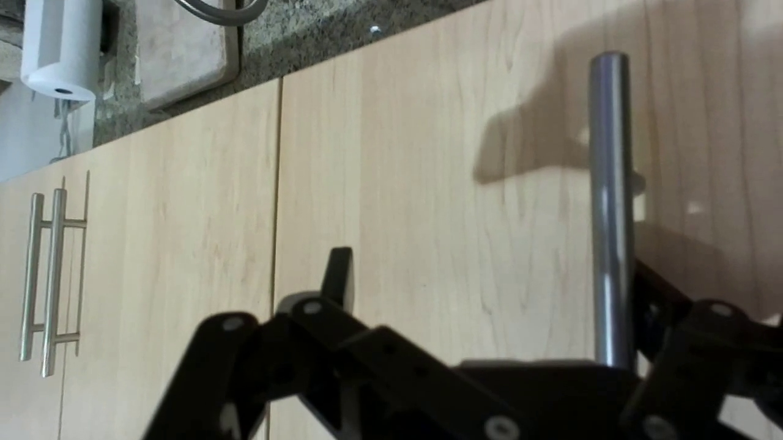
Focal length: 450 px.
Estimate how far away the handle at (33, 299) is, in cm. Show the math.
True size ≈ 20.5 cm
Edges: (29, 359), (41, 193)
Size in pixels = √((41 − 29)² + (359 − 193)²) = 166 px
Distance = focal length × true size ÷ size in pixels = 450 × 20.5 ÷ 166 = 55.6 cm
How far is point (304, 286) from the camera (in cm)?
27.1
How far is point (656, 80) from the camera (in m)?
0.169
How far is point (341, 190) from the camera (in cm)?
25.8
